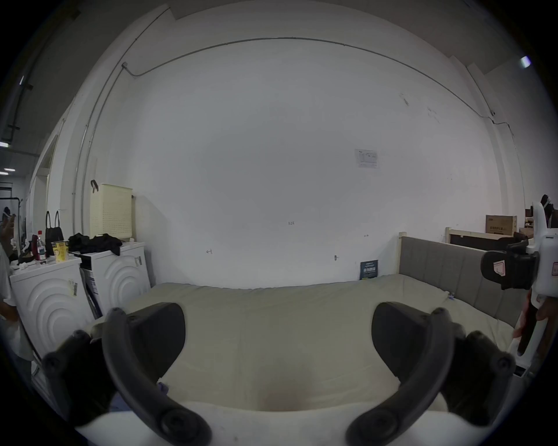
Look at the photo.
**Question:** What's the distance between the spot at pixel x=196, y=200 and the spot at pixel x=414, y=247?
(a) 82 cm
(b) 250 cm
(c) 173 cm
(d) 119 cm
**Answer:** (c)

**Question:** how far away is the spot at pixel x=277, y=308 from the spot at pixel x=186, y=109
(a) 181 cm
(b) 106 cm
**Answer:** (a)

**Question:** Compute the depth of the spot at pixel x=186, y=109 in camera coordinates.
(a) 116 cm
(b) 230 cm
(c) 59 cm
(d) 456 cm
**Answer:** (a)

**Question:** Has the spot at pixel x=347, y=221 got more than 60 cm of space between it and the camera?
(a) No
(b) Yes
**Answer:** (b)

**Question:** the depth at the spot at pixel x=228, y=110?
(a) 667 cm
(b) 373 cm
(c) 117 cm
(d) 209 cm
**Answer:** (c)

